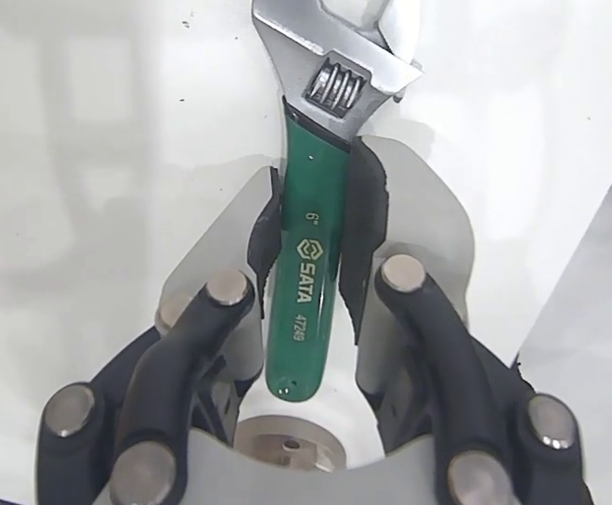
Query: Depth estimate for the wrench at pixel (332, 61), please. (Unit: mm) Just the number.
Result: 95
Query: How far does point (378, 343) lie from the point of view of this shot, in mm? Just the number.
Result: 88
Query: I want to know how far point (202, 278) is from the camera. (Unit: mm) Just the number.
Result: 94
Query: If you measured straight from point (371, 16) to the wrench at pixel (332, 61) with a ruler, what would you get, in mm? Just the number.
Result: 15
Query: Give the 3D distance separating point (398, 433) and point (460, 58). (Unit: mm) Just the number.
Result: 82
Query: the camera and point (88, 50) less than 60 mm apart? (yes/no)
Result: no
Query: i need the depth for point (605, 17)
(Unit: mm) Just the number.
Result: 89
